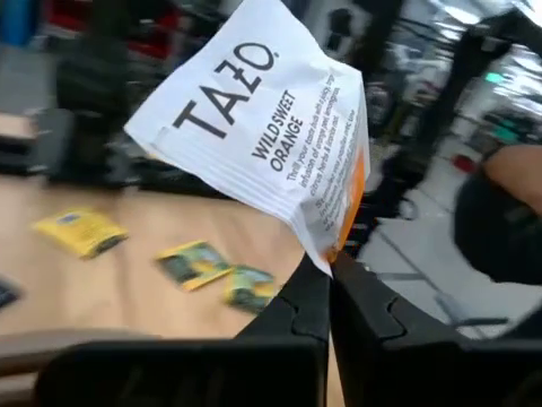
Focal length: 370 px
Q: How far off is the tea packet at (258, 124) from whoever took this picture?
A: 3.2 inches.
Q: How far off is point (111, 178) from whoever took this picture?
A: 19.8 inches.
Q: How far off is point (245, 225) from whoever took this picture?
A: 22.2 inches.
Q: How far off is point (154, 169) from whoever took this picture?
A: 22.0 inches.
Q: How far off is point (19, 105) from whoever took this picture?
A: 96.7 inches.
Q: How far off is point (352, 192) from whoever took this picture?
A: 4.0 inches.
